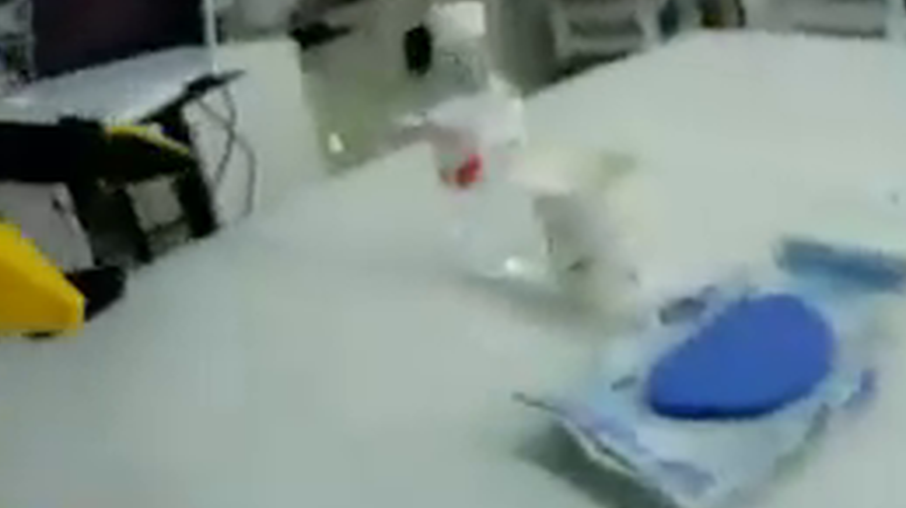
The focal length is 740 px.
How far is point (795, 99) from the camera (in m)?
0.765
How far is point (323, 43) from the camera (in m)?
5.238
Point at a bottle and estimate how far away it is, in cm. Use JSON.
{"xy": [473, 124], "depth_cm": 44.1}
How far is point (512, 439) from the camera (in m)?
0.330
